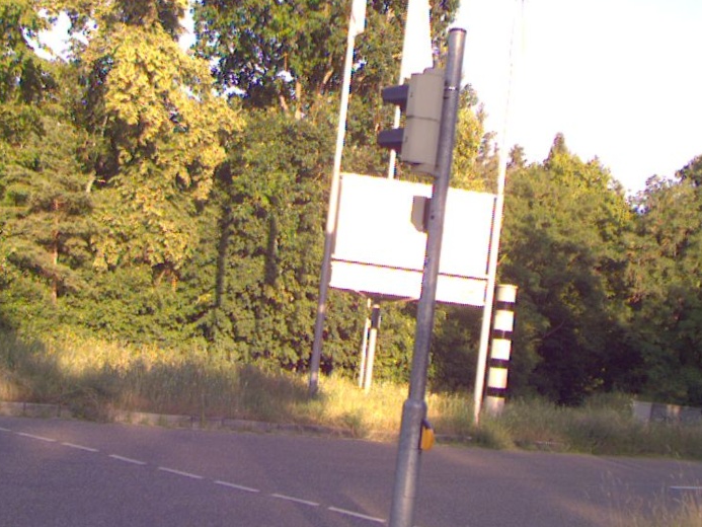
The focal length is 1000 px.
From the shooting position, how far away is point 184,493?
9.23m

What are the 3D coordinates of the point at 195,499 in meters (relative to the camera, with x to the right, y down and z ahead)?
(-1.42, 2.05, 8.86)

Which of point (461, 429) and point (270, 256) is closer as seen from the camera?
point (461, 429)

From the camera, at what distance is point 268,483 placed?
34.3ft

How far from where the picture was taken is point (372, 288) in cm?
1920

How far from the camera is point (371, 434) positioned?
16.7 metres

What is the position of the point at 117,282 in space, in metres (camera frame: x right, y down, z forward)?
(-9.07, 0.72, 38.17)

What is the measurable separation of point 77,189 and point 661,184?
39.9 m

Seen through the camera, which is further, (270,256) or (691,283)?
(691,283)

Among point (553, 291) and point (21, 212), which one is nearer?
point (21, 212)

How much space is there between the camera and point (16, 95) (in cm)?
4527

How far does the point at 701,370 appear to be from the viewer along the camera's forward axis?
65.6 meters

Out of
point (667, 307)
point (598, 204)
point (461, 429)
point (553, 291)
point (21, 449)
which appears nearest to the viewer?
point (21, 449)

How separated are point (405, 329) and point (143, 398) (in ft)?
100

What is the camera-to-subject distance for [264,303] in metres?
39.8

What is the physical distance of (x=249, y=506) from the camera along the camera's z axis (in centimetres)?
896

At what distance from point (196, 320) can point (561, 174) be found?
41347 millimetres

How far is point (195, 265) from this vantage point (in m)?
40.4

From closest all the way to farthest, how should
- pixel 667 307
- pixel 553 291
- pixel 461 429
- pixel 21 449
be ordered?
pixel 21 449
pixel 461 429
pixel 667 307
pixel 553 291

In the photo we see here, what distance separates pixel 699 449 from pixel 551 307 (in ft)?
141

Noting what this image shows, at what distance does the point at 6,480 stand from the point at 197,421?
6499 mm

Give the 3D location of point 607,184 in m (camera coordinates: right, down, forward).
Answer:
(20.01, -5.84, 80.89)

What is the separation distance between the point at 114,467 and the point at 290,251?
29970 mm
